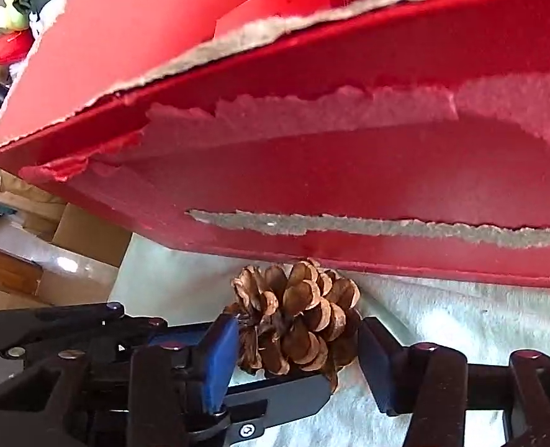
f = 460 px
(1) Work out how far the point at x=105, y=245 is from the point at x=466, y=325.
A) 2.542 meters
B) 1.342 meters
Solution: B
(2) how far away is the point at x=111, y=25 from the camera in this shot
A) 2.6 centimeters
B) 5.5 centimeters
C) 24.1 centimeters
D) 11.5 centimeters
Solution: C
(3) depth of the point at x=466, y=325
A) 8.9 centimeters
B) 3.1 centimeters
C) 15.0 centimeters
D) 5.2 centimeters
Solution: C
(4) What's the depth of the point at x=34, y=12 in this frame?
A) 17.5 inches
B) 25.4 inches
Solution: B
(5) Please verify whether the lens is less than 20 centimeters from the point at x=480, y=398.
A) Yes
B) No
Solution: A
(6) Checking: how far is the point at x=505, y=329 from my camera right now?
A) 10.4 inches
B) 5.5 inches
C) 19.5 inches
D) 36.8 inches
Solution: B
